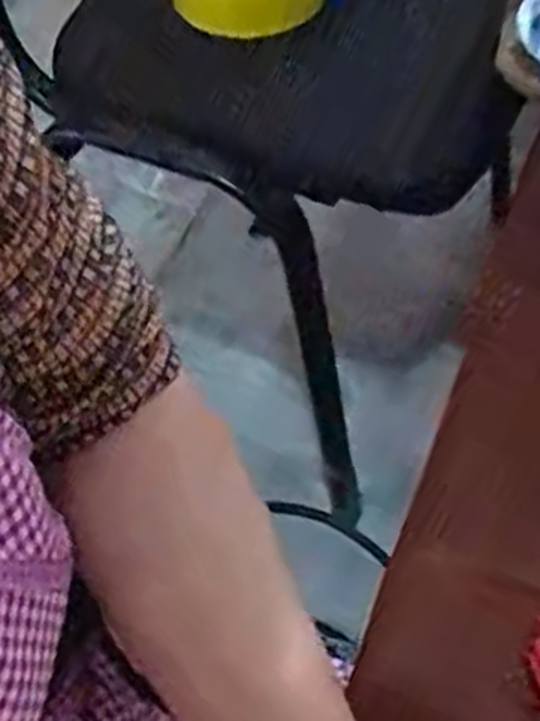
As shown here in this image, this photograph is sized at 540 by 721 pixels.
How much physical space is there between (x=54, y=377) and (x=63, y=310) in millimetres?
25

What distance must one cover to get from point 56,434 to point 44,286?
7.0cm

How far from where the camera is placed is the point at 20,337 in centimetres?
29.5

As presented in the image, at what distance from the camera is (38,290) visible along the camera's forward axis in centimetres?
29.4

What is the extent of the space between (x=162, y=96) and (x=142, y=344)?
549 millimetres

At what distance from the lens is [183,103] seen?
83.4 cm

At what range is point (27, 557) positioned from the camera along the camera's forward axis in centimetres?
27.9

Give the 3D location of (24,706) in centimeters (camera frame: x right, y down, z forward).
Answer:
(-7.7, 10.9, 28.1)

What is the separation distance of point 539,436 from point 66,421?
33.05 inches

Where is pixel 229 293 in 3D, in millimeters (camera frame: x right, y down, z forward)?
(-46, -73, 1046)

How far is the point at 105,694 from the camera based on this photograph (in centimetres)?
37.8

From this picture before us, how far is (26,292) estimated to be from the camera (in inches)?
11.40

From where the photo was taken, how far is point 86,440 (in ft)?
1.151

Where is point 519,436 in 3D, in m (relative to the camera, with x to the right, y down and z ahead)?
(0.289, 0.090, 1.114)

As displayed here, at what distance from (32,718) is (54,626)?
30 millimetres

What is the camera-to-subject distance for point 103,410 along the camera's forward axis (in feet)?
1.134

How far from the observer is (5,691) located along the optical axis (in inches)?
10.62

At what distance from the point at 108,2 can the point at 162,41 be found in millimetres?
56
